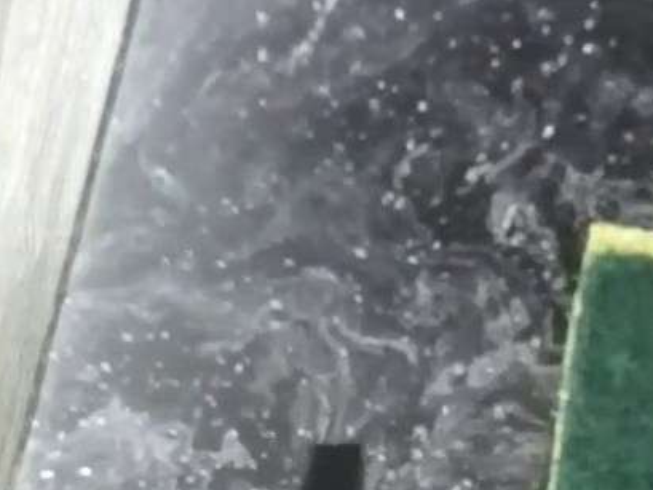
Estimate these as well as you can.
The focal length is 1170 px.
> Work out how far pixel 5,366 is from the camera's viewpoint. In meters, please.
1.301 m.
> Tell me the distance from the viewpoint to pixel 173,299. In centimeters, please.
19.4 cm.
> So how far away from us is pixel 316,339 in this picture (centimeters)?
19.3 cm.
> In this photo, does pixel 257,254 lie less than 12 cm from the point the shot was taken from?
No.
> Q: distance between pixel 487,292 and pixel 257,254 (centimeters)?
3.7 cm.
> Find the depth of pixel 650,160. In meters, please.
0.176 m.
